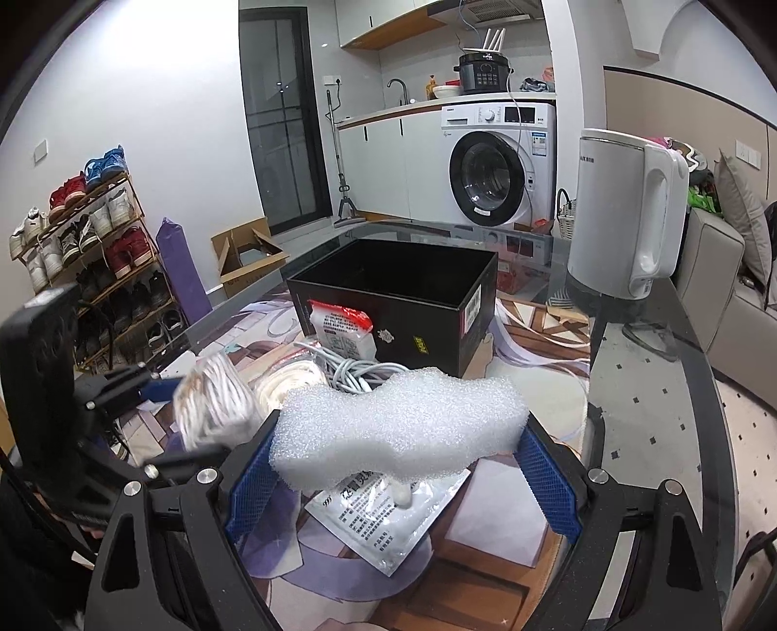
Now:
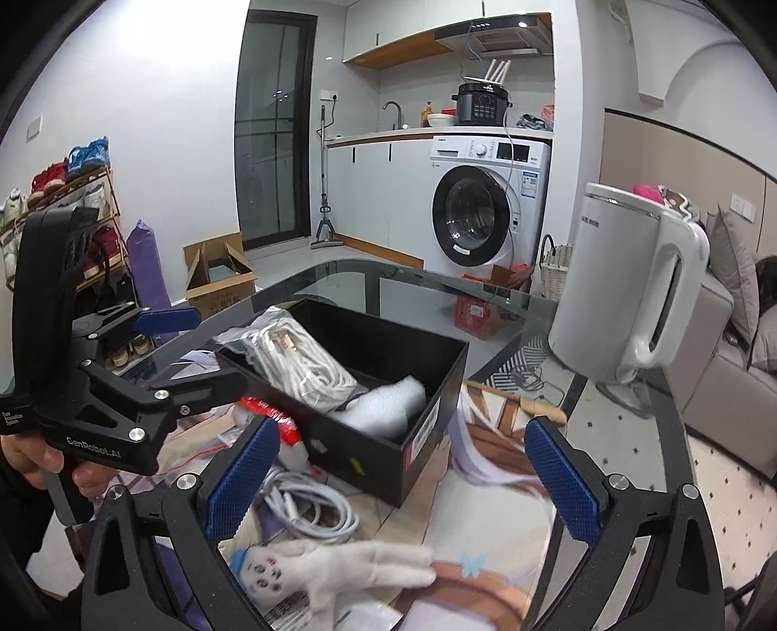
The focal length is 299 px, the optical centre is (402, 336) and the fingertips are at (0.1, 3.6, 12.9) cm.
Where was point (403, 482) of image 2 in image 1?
[460, 349]
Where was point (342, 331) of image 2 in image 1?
[389, 257]
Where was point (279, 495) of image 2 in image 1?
[354, 380]
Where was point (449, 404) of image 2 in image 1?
[488, 310]
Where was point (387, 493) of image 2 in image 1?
[447, 362]
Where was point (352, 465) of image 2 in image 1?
[416, 345]
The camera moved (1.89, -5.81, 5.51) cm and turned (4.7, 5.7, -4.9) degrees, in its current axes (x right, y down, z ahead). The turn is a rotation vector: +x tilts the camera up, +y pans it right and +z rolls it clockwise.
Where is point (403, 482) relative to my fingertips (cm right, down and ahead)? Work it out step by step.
Same point in image 1: (460, 349)
Lens distortion: too large to triangulate
Estimated depth ≈ 16.7 cm
Right of the camera ≈ 0.0 cm
Down from the camera ≈ 8.9 cm
Offset = (right, down, depth) - fingertips = (0.0, 8.9, 16.7) - (0.1, 3.6, 12.9) = (-0.1, 5.3, 3.8) cm
Between the fingers? no
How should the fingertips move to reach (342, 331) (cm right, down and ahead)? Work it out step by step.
Same point in image 1: (389, 257)
Lens distortion: small
Without the rotation = (389, 257) rotated by (-4.7, -5.7, 4.9) degrees = (365, 280)
Shift in y = 280 - 331 = -51 px
Pixels from centre = 280 - 336 = -56 px
Depth = (focal length * move down - pixels from centre * move ahead) / shift = (299 * (-5.81) - (-56) * 5.51) / (-51) = (-1737.19 - (-308.56)) / (-51) = -1428.63 / (-51) = 28.0 cm
Right of the camera = (x - centre x) * depth / focal length = (342 - 402) * 28.0 / 299 = -5.6 cm
Down from the camera = (y - centre y) * depth / focal length = (331 - 336) * 28.0 / 299 = -0.5 cm
Offset = (right, down, depth) - fingertips = (-5.6, -0.5, 28.0) - (0.1, 3.6, 12.9) = (-5.7, -4.1, 15.1) cm
Between the fingers? no
